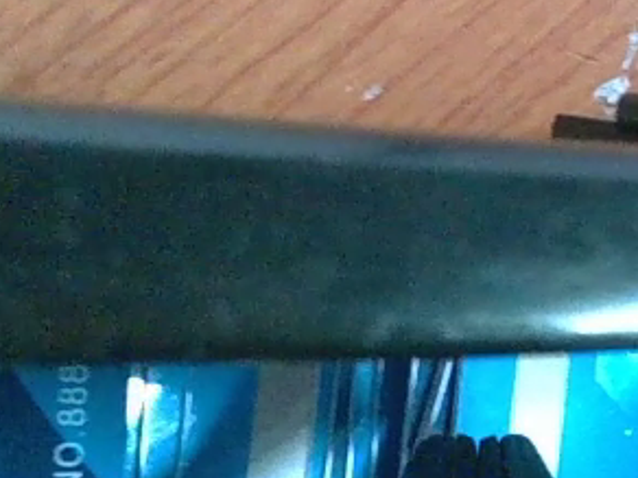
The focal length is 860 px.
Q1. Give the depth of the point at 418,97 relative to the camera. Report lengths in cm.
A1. 11.7 cm

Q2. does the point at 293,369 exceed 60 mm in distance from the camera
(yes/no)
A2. Yes

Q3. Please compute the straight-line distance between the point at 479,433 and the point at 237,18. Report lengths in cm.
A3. 6.1 cm

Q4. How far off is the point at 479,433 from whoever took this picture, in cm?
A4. 10.9 cm

